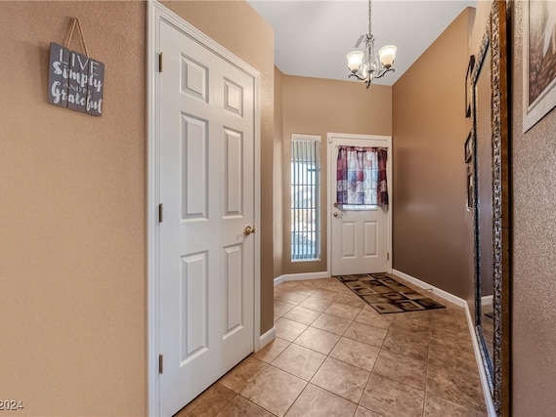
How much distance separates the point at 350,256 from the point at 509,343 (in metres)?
2.95

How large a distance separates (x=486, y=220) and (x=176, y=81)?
1835 millimetres

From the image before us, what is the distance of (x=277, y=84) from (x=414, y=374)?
348cm

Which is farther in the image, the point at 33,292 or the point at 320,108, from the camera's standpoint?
the point at 320,108

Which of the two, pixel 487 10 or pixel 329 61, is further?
pixel 329 61

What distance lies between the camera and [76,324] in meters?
1.02

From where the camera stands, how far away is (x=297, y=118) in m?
3.71

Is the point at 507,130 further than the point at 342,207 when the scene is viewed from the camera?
No

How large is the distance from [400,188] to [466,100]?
1.59 m

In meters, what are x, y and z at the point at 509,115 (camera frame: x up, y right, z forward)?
(0.36, 0.89, 0.97)

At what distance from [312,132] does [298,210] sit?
3.87 ft

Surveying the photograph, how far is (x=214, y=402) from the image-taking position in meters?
1.42

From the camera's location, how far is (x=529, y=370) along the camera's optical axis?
0.82 m

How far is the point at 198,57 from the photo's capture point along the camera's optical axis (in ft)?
4.73

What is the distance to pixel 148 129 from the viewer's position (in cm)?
120

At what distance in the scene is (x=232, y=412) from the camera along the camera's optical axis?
135 cm

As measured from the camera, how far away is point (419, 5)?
2.36 metres

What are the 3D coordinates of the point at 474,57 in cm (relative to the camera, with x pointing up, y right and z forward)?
(122, 158, 202)

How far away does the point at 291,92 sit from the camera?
3.69 m

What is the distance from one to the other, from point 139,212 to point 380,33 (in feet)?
10.1

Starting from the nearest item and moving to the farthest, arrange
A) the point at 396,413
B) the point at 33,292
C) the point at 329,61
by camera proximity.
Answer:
1. the point at 33,292
2. the point at 396,413
3. the point at 329,61

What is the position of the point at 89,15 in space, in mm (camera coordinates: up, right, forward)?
(780, -759, 1025)

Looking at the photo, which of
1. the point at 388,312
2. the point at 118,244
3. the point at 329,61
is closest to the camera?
the point at 118,244
